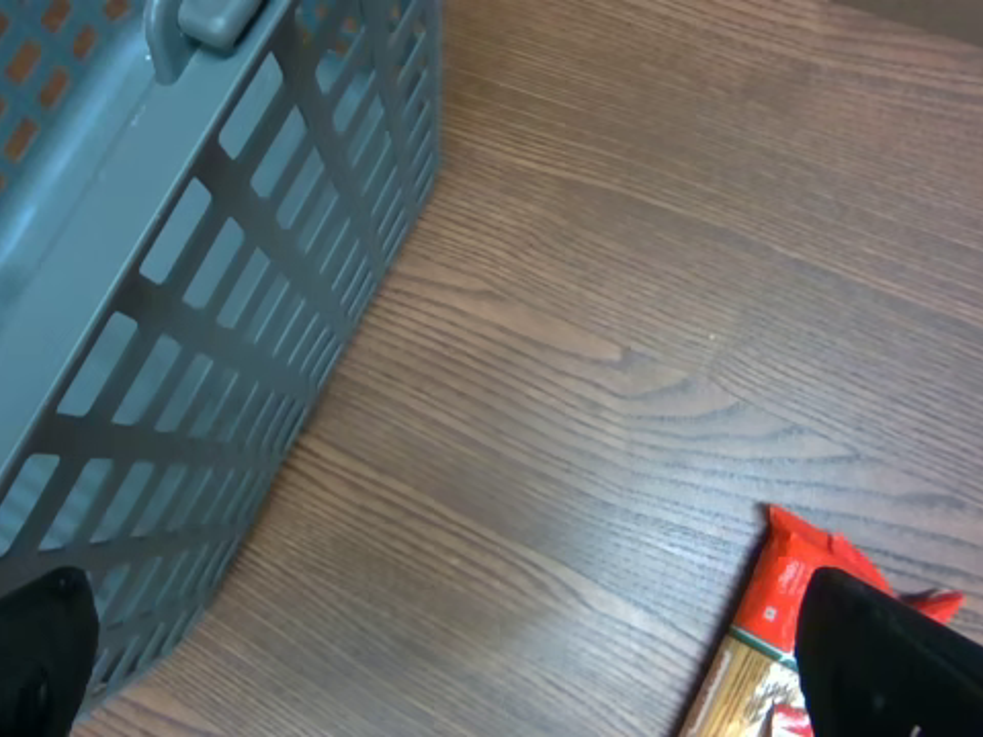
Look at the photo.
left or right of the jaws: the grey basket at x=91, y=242 Pretty sure it's left.
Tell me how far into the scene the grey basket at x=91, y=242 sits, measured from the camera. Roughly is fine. It's 12 cm away.
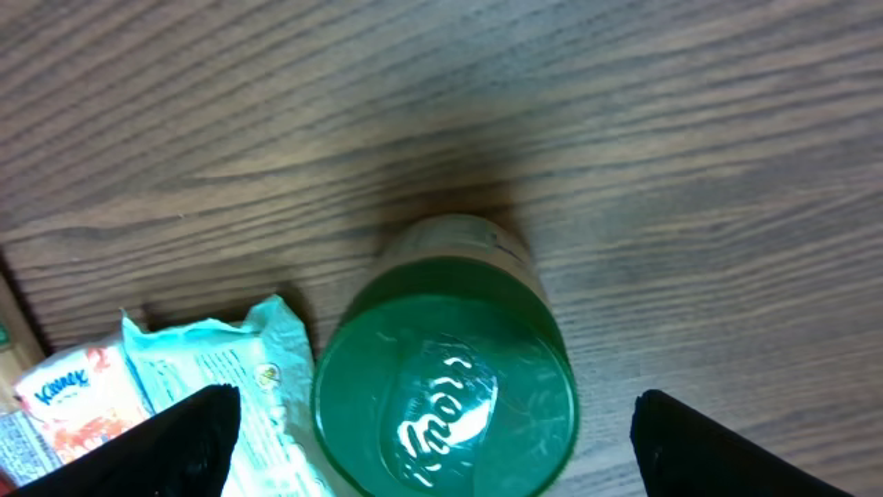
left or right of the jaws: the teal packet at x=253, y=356 Pretty sure it's left.
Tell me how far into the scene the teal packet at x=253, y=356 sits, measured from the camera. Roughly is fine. It's 17 cm away.
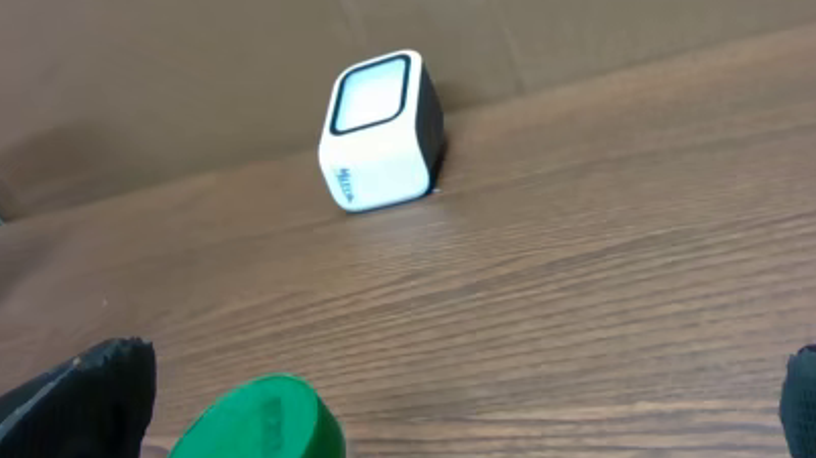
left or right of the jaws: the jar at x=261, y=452 Pretty sure it's left.
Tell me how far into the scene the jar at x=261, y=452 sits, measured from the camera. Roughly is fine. It's 24 cm away.
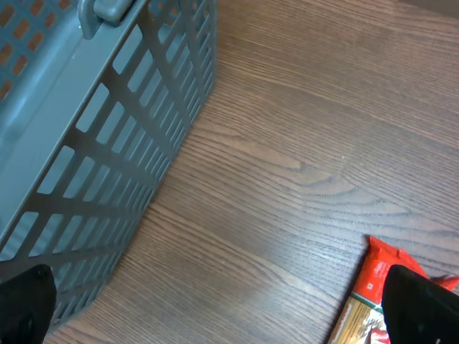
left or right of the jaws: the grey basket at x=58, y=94 Pretty sure it's left.
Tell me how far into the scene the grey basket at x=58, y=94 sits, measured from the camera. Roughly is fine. It's 12 cm away.
